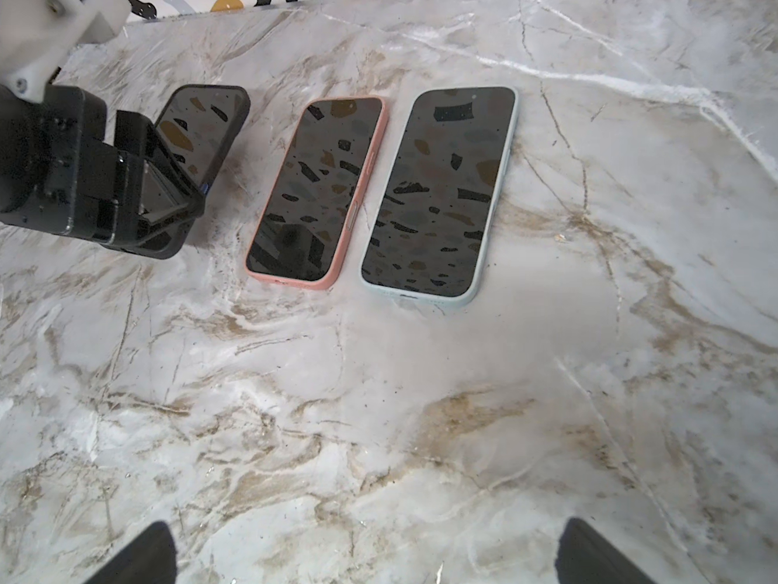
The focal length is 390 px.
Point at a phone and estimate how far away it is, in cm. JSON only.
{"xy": [295, 255], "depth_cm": 26.8}
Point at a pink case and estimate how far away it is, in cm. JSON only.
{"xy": [323, 284], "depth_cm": 25.8}
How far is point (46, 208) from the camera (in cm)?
19.4
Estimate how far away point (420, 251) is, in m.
0.237
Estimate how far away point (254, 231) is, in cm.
28.8
